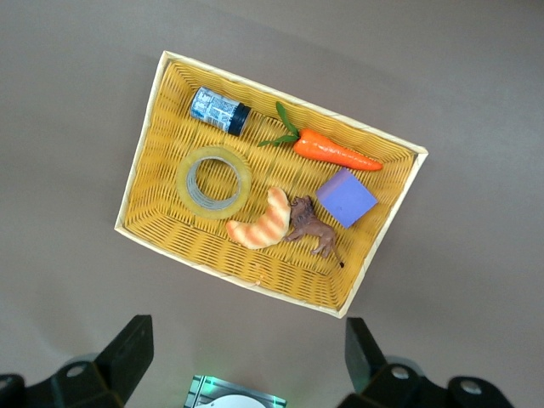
**Question:** If the toy carrot near (312, 144) tows the tape near (206, 207) behind it, which way is the pair heading in the image, left or right?
**Answer:** right

**Question:** Suppose the picture is rotated 360 degrees. Which side of the gripper would the toy carrot near (312, 144) then be on, left or right?
**Answer:** right

**Question:** Trimming the picture strip by strip from its top, does the toy carrot near (312, 144) survive longer than the tape near (206, 207)?
**Answer:** no

**Question:** From the camera's angle, does the tape near (206, 207) head right if it's pushed at the purple block near (346, 199)?
**Answer:** yes

